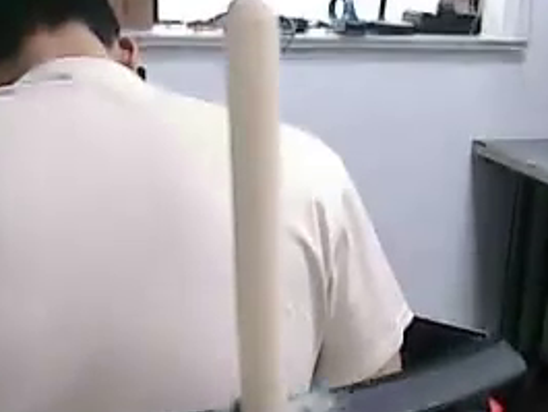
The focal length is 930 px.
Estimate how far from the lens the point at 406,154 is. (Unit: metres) 2.41 m
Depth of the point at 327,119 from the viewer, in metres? 2.33 m
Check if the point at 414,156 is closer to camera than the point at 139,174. No
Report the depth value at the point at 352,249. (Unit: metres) 0.80 m
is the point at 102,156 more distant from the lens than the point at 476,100 No
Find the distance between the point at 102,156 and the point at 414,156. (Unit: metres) 1.75 m
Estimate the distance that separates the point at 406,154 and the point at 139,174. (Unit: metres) 1.73 m
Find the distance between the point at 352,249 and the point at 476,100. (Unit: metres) 1.72 m
